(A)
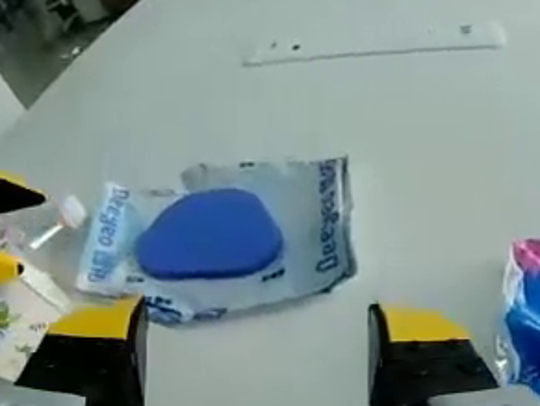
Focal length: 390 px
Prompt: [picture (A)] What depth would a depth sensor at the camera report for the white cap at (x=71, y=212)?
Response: 12.1in.

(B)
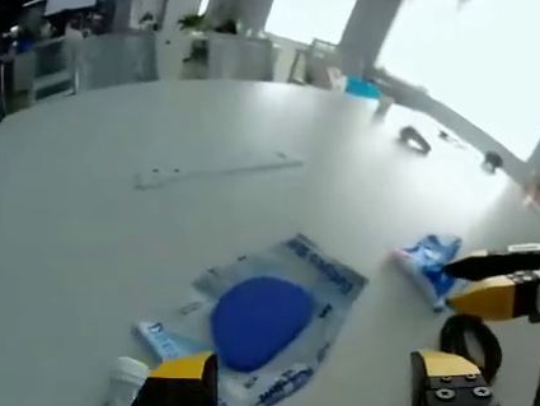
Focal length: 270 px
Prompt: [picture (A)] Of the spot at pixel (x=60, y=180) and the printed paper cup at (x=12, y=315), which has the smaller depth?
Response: The printed paper cup at (x=12, y=315).

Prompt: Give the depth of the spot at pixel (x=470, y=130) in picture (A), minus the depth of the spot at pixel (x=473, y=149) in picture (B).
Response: -42.0in.

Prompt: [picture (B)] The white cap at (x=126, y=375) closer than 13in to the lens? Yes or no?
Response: Yes.

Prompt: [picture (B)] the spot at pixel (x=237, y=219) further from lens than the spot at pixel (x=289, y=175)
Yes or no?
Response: No.

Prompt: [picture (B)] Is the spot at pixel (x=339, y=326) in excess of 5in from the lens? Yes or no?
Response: Yes.

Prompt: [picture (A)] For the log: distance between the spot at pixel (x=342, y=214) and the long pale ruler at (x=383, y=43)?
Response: 9.5in.

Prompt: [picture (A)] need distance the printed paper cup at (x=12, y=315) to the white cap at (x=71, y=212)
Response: 4.4in.

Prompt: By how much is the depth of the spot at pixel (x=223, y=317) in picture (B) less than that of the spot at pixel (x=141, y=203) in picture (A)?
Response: 4.1in.

